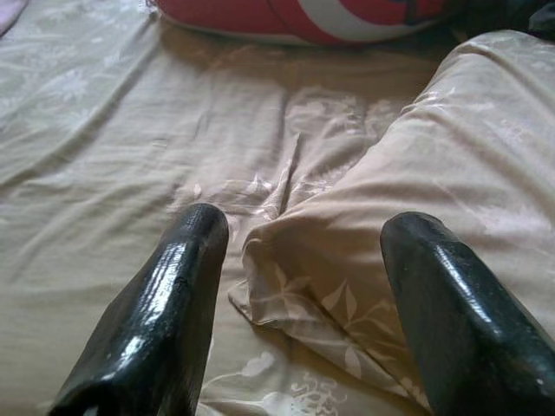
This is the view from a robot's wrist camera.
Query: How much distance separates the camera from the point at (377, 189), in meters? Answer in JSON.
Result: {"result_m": 0.318}
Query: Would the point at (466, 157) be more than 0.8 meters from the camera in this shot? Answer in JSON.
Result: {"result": false}
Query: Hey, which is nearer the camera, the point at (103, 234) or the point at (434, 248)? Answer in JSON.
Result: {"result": "point at (434, 248)"}
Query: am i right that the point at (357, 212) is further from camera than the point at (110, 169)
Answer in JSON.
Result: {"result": false}
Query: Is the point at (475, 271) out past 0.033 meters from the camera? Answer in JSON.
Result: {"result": true}
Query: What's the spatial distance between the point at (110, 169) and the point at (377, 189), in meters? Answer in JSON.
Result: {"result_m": 0.345}
